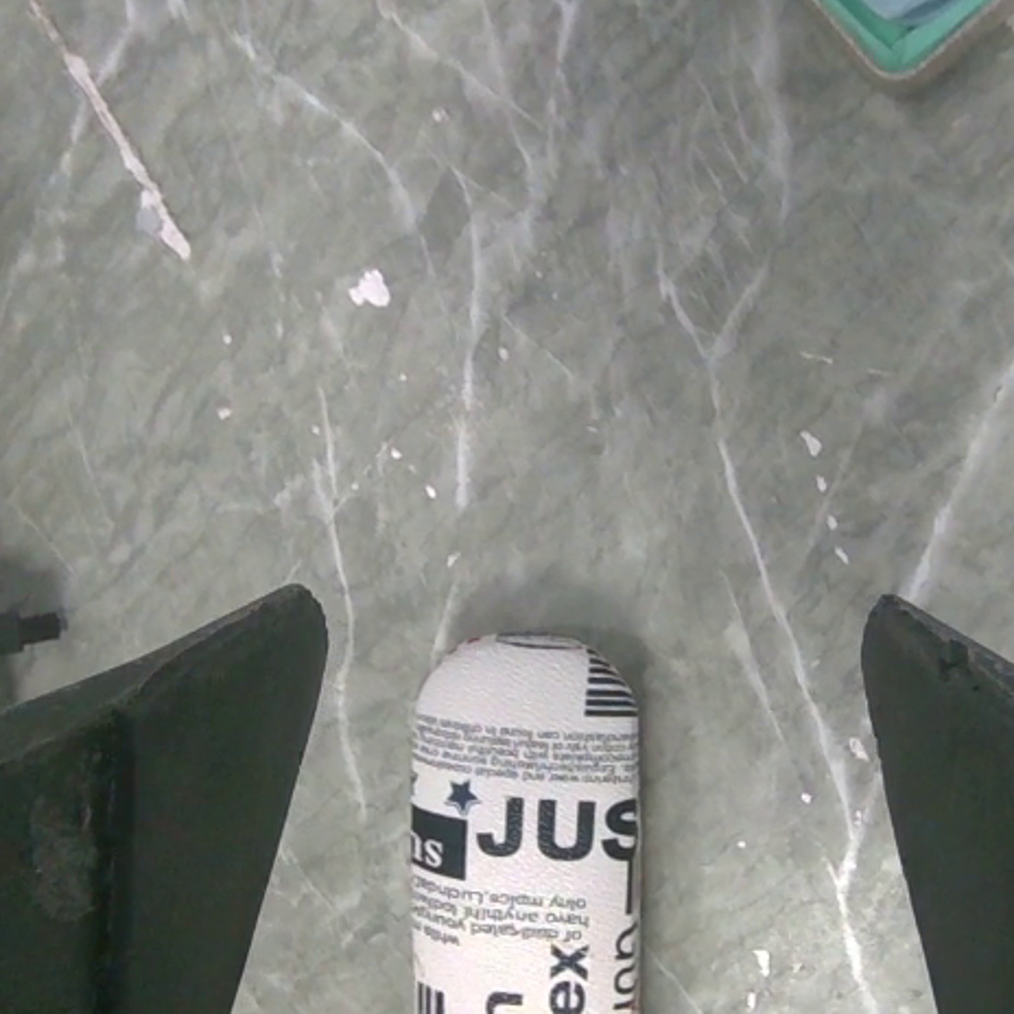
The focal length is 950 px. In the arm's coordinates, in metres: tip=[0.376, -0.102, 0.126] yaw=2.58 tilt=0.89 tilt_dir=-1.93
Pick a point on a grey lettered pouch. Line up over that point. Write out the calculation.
Grey lettered pouch: pixel (529, 840)
Where the gripper would land: (705, 551)
Error right in the image ≈ -0.039 m
Error up in the image ≈ -0.072 m
Image right, in the arm's axes = (cos(yaw), sin(yaw)) = (cos(2.58), sin(2.58)) = (-0.846, 0.533)
Image up, in the arm's axes = (-sin(yaw), cos(yaw)) = (-0.533, -0.846)
Move = error right · image right + error up · image up = -0.039 · (-0.846, 0.533) + (-0.072) · (-0.533, -0.846) = (0.071, 0.040) m
New position = tip + move = (0.376, -0.102) + (0.071, 0.040) = (0.447, -0.062) m
Distance to move = √(0.071² + 0.040²) = 0.081 m
Lined up before moving (within 0.02 m)? 0.081 ≥ 0.02, so no
